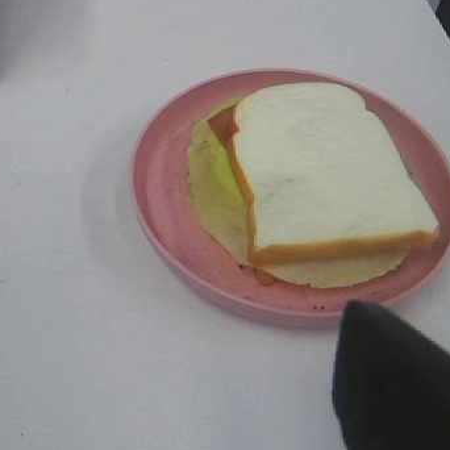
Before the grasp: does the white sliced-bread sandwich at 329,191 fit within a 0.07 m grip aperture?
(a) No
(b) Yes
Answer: (a) No
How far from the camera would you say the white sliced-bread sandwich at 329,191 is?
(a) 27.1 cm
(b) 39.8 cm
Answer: (b) 39.8 cm
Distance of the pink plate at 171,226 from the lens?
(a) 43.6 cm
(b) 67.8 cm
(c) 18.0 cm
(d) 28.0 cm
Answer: (a) 43.6 cm
